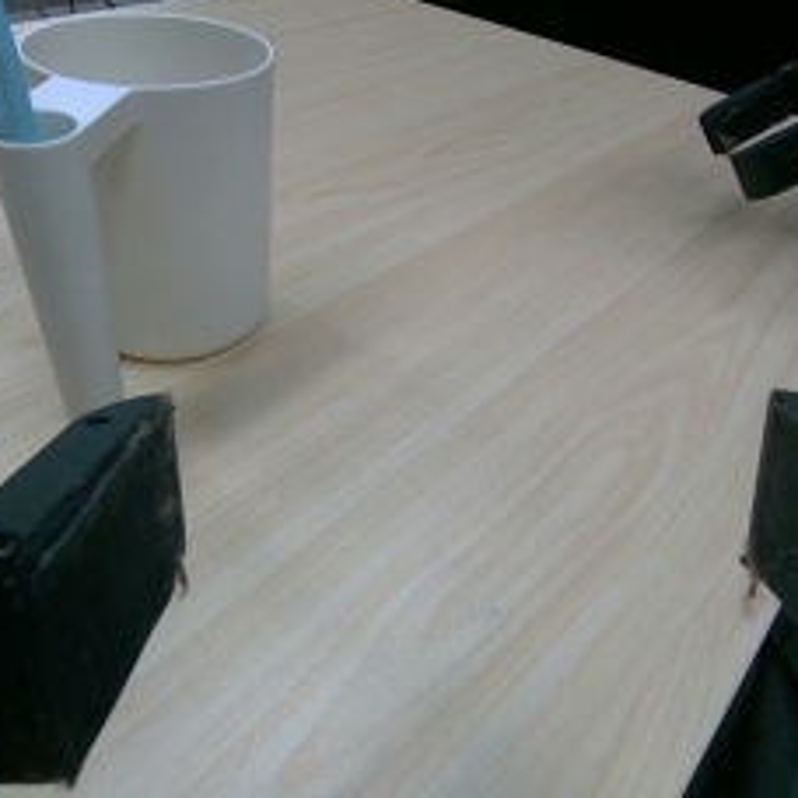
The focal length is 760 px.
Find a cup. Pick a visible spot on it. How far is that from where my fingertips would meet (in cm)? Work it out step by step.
Where the fingertips would meet: at (474, 428), depth ≈ 11.4 cm
Cup: at (134, 194), depth ≈ 21.9 cm
Forward = object depth − fingertip depth = 21.9 − 11.4 = 10.5 cm
Right of the fingertips ≈ -8.9 cm
Down from the fingertips ≈ -6.1 cm
Total distance = √(forward² + right² + down²) = √(10.5² + (-8.9)² + (-6.1)²) = 15.1 cm
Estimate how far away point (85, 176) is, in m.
0.18
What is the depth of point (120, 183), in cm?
21.6
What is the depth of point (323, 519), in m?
0.22
